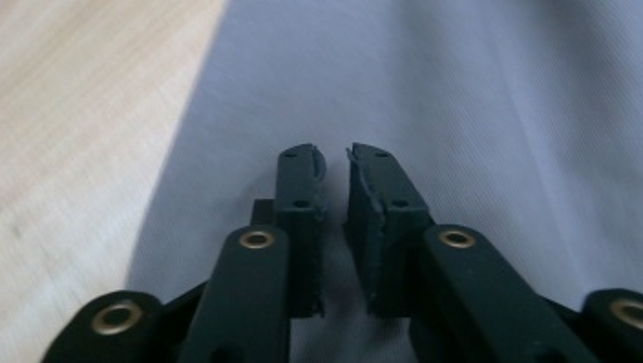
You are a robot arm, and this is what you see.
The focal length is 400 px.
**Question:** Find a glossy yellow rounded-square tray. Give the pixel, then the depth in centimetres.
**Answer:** Glossy yellow rounded-square tray not found.

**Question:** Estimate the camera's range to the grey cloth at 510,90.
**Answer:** ~12.5 cm.

